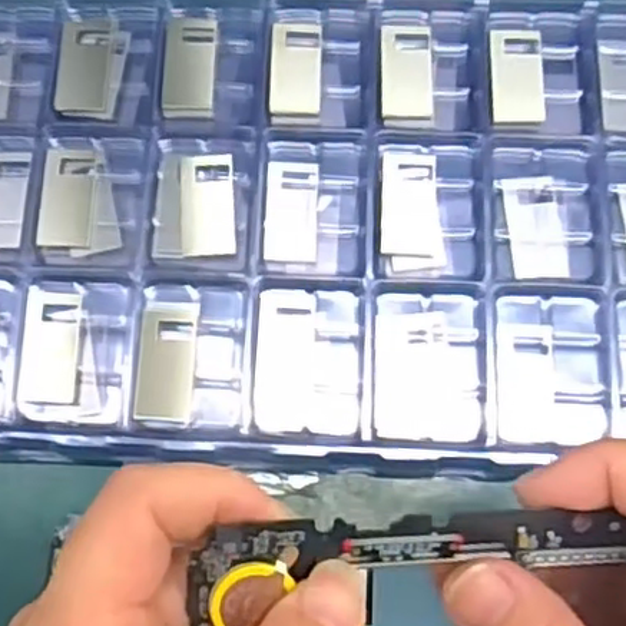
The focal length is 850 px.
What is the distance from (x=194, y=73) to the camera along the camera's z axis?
1.209ft

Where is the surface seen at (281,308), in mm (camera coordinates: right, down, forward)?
(-13, -2, 343)

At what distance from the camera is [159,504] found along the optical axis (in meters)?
0.182

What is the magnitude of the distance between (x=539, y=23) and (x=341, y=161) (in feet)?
0.356

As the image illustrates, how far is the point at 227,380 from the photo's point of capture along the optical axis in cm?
33.8

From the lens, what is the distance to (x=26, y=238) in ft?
1.134

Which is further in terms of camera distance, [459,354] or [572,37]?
[572,37]

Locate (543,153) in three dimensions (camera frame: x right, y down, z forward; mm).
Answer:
(96, -67, 360)

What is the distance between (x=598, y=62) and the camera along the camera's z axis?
369mm

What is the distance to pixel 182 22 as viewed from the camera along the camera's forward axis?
37.2 cm

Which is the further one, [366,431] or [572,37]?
[572,37]

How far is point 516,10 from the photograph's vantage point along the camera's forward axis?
0.374 meters

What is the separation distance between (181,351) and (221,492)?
157mm

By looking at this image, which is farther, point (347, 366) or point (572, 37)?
point (572, 37)

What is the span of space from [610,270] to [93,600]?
248 millimetres

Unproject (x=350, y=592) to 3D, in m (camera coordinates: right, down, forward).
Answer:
(0.008, 0.061, 0.191)

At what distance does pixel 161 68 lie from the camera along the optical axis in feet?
1.205

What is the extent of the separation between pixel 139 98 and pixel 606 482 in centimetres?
26.4

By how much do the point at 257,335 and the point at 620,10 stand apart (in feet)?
0.703

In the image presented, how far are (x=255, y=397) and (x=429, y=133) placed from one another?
0.133 m

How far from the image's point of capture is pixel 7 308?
342mm
